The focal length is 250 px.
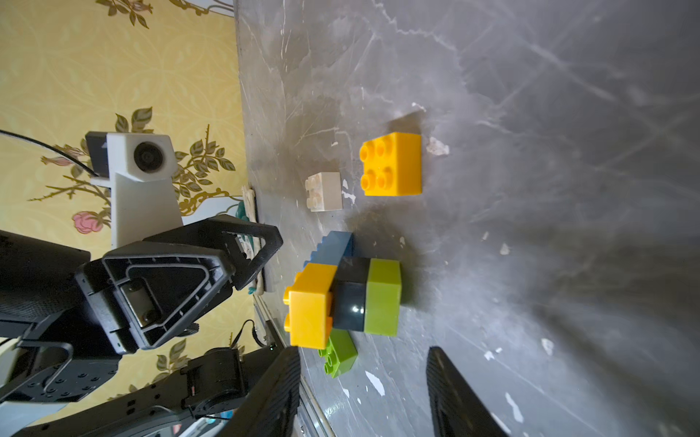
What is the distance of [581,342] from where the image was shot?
87 mm

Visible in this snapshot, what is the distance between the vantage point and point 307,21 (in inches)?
10.06

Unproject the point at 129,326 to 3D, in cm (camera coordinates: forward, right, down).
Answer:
(16.9, -15.7, 6.9)

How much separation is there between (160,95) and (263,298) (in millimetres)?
522

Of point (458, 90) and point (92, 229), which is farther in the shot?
point (92, 229)

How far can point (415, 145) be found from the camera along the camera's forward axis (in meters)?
0.139

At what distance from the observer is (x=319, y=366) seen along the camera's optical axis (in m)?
0.318

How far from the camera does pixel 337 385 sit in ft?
0.901

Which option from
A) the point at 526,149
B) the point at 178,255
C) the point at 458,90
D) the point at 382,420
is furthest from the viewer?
the point at 382,420

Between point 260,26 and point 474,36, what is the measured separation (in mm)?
433

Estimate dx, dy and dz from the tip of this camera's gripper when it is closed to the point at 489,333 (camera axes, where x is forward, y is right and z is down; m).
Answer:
(0.021, 0.061, -0.001)

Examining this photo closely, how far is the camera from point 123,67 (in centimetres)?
55.9

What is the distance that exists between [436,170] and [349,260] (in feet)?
0.248

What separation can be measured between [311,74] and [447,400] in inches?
10.94

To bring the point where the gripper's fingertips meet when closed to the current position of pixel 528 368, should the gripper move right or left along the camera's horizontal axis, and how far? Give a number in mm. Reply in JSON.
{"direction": "right", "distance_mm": 70}

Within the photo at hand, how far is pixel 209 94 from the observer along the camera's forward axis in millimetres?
634

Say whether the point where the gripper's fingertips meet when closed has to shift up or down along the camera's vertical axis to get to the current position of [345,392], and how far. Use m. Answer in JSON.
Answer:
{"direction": "down", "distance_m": 0.119}

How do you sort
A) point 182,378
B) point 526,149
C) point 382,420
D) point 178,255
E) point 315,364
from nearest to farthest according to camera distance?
point 526,149 → point 178,255 → point 382,420 → point 315,364 → point 182,378

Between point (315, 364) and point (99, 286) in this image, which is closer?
point (99, 286)

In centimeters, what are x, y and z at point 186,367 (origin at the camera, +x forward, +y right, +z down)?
(40.7, -28.6, 22.9)

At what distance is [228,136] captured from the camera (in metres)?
0.661

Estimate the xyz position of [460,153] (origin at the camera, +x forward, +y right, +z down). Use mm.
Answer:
(121, 50, -30)

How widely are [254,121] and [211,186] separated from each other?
257 millimetres

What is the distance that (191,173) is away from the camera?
0.634 m

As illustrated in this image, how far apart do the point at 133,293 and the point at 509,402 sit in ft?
0.714

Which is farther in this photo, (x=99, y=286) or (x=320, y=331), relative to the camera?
(x=99, y=286)

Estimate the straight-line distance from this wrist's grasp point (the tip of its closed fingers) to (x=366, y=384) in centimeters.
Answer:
15.1
